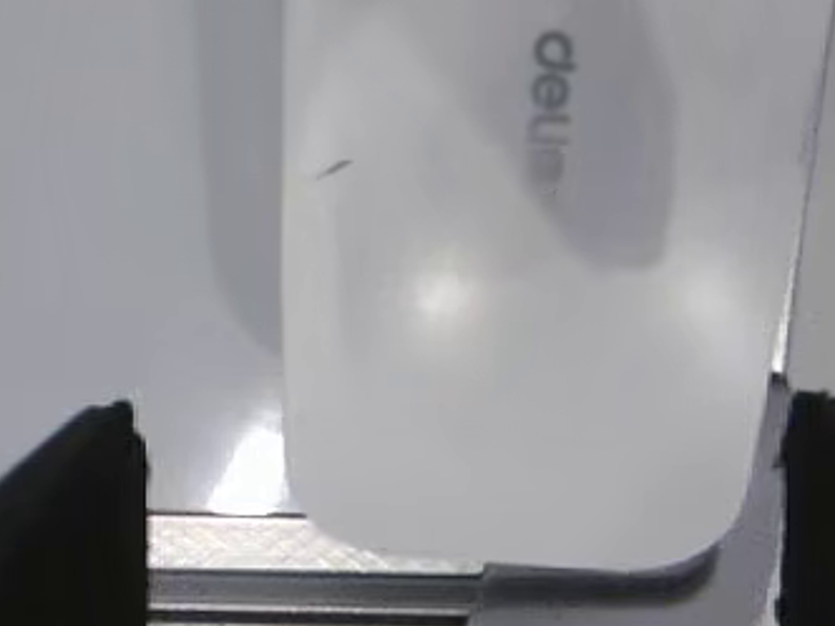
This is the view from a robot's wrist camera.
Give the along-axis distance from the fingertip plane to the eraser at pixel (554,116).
About 4 centimetres
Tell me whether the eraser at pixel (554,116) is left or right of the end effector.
Right
